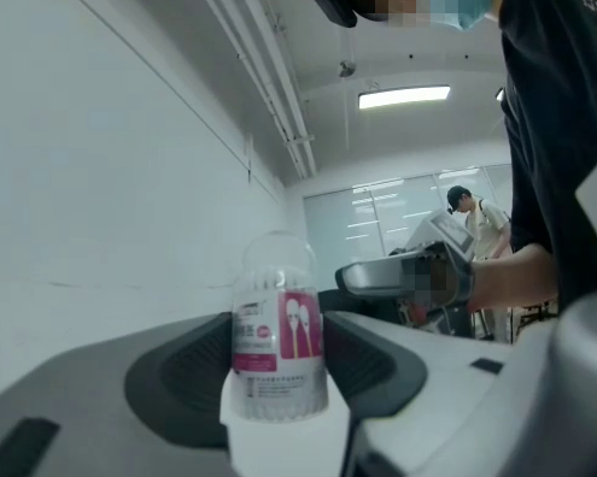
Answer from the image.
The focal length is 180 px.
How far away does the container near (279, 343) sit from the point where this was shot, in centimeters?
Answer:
Close to 8.5 centimeters.
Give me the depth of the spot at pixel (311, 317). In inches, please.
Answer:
The depth is 3.8 inches.
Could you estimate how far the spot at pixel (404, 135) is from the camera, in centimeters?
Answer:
The depth is 279.3 centimeters.
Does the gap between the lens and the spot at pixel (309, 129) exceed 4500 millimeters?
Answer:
No
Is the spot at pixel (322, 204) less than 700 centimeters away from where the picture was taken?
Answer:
Yes
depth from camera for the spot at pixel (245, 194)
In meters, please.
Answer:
That's 1.549 meters.
